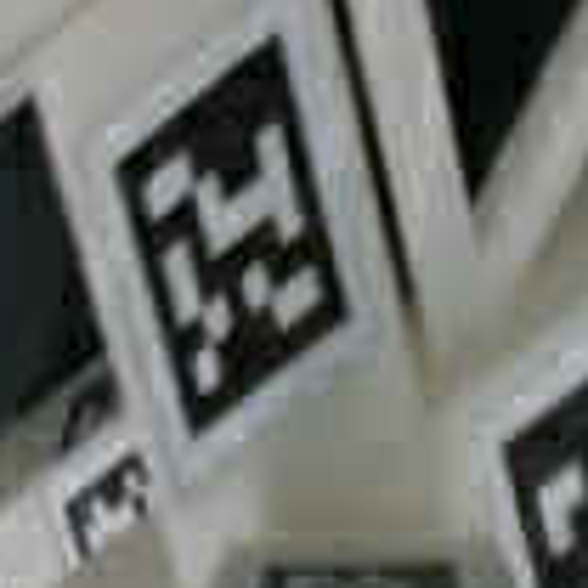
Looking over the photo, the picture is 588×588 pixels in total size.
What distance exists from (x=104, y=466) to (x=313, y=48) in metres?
0.099

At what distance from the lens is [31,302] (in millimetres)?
194

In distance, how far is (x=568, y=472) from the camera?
10.3 centimetres

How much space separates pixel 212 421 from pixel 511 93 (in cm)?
10.8

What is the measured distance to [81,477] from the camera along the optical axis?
0.180 metres

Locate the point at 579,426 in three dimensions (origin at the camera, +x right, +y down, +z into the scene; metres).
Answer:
(0.033, 0.009, 0.102)

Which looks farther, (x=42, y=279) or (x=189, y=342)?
(x=42, y=279)

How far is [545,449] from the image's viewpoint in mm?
102

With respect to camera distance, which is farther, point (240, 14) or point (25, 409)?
point (25, 409)

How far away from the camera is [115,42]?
3.76 inches

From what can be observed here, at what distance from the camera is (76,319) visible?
0.195m

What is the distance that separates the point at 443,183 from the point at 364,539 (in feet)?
0.084

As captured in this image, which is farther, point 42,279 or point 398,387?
point 42,279

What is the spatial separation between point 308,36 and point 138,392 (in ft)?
0.097

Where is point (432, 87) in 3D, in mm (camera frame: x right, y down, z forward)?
(16, -14, 105)

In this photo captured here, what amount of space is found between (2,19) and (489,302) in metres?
0.058

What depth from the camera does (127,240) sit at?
0.099 m

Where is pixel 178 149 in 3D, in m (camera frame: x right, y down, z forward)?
(-0.013, -0.009, 0.097)

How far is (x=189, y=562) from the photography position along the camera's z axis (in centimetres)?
10.4

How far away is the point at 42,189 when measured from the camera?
0.192m
